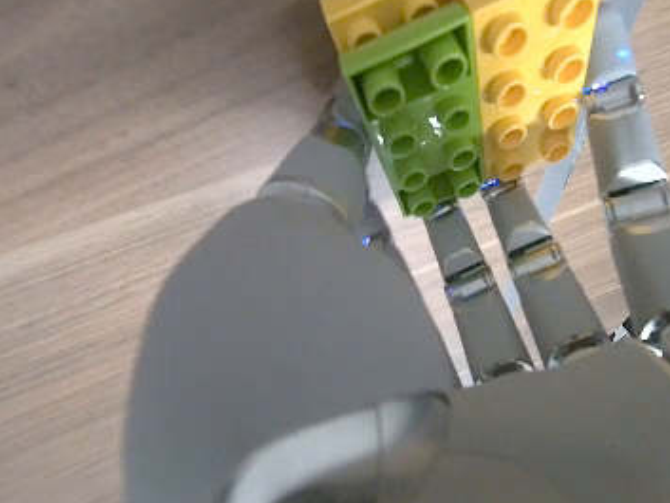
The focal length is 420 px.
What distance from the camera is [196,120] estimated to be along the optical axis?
0.141 metres

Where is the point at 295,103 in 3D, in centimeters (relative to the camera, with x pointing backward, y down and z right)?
(-14.4, -4.5, -1.2)

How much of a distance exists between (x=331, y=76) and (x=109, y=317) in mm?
139

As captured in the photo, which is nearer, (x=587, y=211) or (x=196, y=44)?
(x=196, y=44)

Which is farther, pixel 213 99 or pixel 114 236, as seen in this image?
pixel 114 236

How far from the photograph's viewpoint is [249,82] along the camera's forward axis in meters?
0.135

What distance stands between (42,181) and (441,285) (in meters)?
0.210

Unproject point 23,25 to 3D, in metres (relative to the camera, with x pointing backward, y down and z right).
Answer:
(-0.112, -0.048, -0.071)

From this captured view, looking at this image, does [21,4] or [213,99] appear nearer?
[21,4]

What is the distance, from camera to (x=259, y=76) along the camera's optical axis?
13.4 centimetres

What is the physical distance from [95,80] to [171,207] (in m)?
0.049

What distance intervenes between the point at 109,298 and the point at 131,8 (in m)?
0.115

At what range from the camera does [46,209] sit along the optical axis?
15.1cm

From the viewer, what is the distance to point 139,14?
0.115 meters

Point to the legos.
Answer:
(464, 63)

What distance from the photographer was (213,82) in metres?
0.132

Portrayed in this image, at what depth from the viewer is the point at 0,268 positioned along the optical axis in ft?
0.539

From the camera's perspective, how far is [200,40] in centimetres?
12.3
